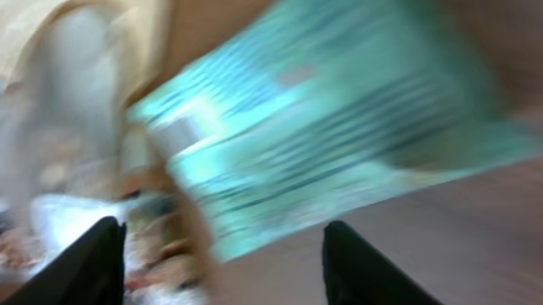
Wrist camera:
Query: The teal packet closer than 4.7 centimeters to the fingertips? (yes/no)
Result: No
